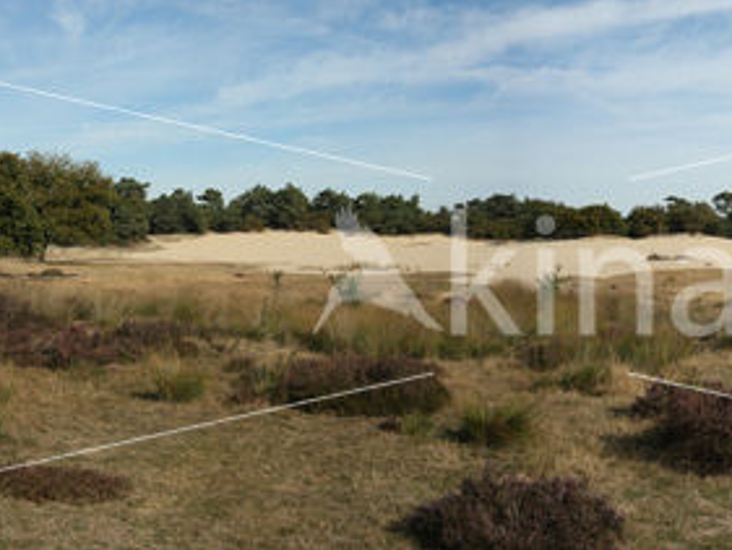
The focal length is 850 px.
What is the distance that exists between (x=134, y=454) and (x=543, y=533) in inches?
188

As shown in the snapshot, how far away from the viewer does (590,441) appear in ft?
29.9

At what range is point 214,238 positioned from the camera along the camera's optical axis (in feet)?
249

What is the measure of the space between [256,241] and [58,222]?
3450 cm

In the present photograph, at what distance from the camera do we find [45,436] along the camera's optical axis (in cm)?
977

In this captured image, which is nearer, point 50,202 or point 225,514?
point 225,514

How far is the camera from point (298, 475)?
8.38m

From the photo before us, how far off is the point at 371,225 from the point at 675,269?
35.1 m

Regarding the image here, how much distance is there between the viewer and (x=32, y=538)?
21.3 ft

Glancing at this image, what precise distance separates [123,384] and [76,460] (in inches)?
148

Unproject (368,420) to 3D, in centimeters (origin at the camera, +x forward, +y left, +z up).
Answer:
(1071, -6, -181)

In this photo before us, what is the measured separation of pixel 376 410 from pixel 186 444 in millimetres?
2458

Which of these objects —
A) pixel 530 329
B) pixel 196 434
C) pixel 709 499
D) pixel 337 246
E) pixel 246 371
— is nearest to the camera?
pixel 709 499

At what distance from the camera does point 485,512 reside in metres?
6.28

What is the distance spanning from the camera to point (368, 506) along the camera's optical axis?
7.35 metres

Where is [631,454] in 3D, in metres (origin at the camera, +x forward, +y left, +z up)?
(8.69, -2.82, -1.92)

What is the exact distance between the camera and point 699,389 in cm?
1003

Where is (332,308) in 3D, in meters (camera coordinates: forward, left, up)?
(18.86, 0.66, -0.74)

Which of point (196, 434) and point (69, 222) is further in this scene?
point (69, 222)

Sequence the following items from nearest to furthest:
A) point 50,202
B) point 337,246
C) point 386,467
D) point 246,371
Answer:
1. point 386,467
2. point 246,371
3. point 50,202
4. point 337,246

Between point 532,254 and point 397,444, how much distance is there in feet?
168

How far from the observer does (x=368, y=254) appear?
5890 cm

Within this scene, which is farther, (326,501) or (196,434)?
(196,434)
